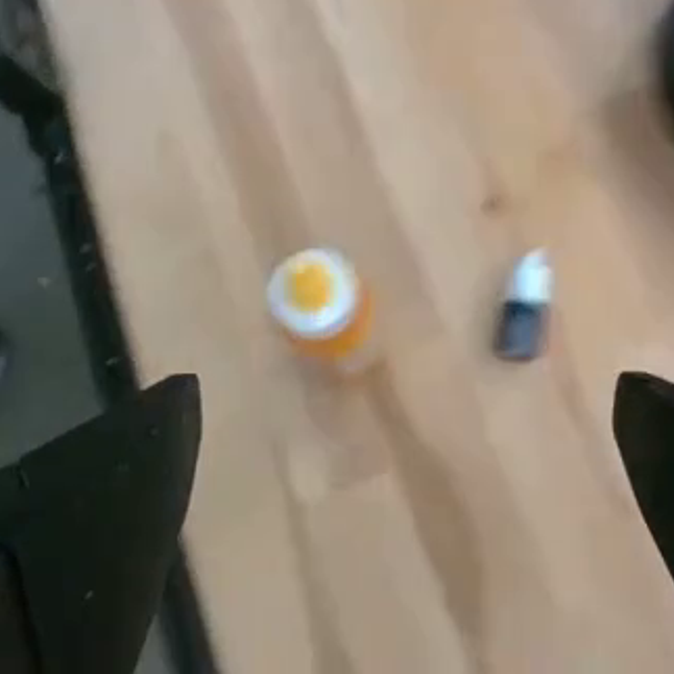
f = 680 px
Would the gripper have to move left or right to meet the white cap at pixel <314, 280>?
left
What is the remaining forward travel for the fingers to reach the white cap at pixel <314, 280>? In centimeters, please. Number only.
10.6
